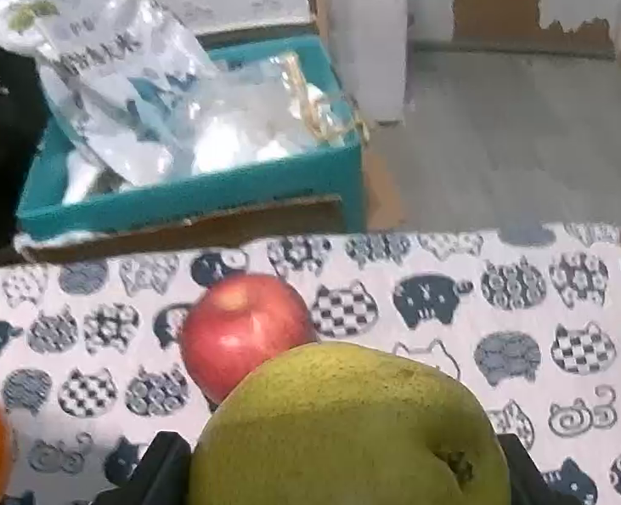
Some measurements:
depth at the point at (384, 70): 108.4 cm.
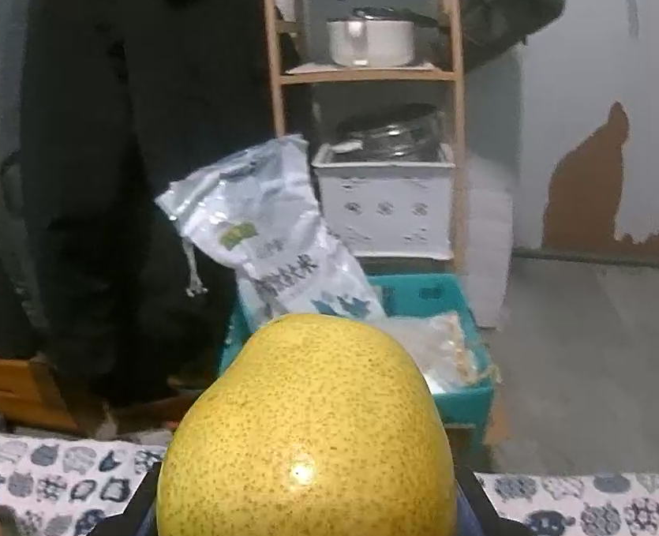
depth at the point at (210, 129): 67.6 cm.
